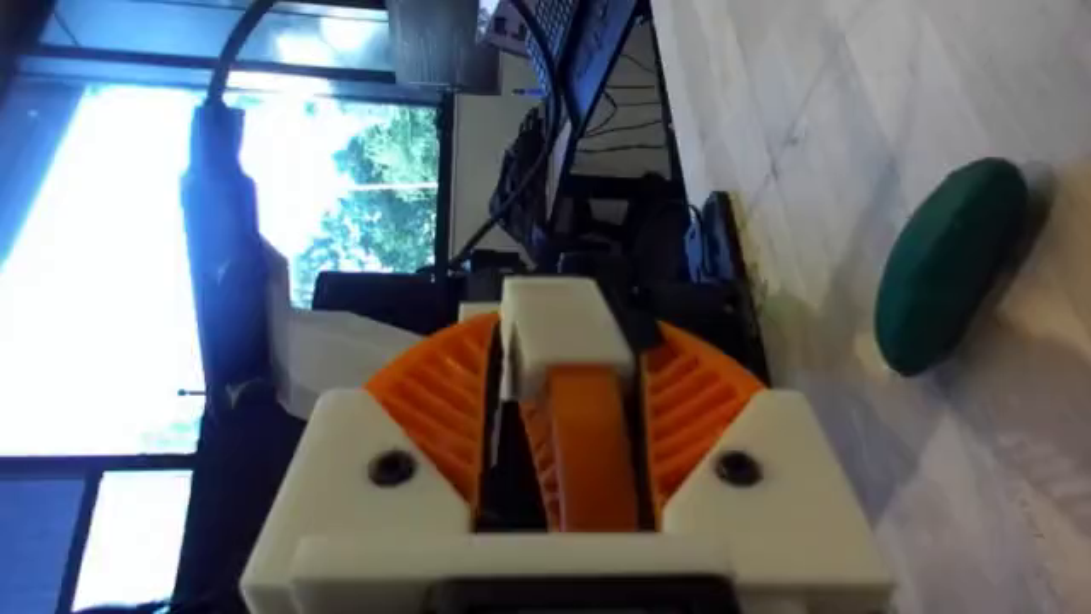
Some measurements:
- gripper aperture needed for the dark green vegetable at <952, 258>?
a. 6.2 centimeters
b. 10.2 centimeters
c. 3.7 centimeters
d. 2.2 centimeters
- c
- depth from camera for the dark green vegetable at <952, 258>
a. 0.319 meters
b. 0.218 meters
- b
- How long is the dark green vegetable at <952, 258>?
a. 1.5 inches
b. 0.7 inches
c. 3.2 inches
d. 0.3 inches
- c
